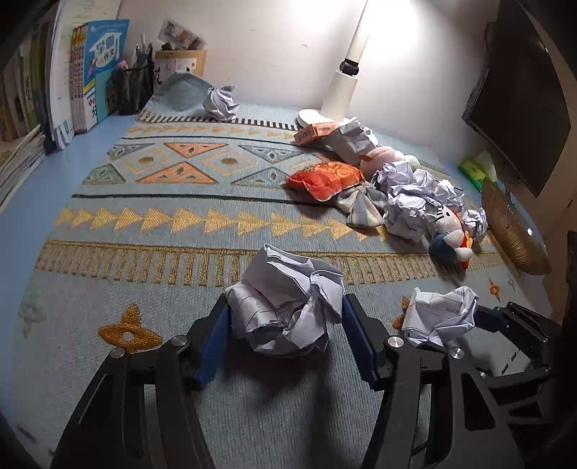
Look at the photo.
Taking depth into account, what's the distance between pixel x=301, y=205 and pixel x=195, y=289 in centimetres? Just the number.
12.0
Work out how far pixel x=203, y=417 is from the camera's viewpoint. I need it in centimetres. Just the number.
8.0
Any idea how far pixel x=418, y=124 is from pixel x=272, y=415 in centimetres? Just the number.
63.9
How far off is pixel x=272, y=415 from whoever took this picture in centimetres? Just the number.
8.9
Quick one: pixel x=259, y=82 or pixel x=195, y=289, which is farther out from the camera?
pixel x=259, y=82
